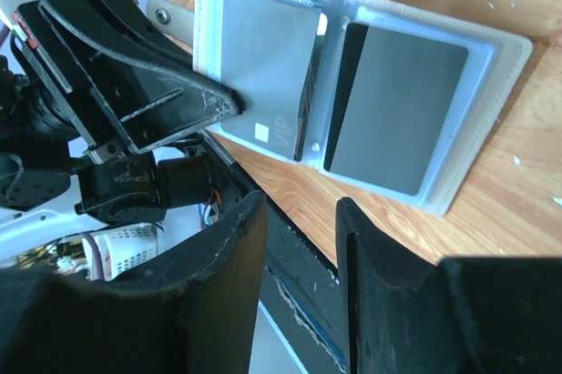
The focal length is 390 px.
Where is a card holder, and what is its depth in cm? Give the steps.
Position in the image: (372, 80)
Edges: (195, 43), (489, 128)
Size in the image = sqrt((489 - 195)**2 + (128 - 43)**2) = 306 px
True size ~ 15.6 cm
Depth = focal length * true size / size in the image = 390 * 15.6 / 306 = 19.9 cm
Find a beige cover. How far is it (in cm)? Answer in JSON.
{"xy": [514, 45], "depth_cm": 16.6}
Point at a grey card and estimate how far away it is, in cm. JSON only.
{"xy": [270, 25], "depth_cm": 18.5}
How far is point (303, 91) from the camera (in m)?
0.196
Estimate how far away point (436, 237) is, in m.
0.227
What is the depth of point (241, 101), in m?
0.215
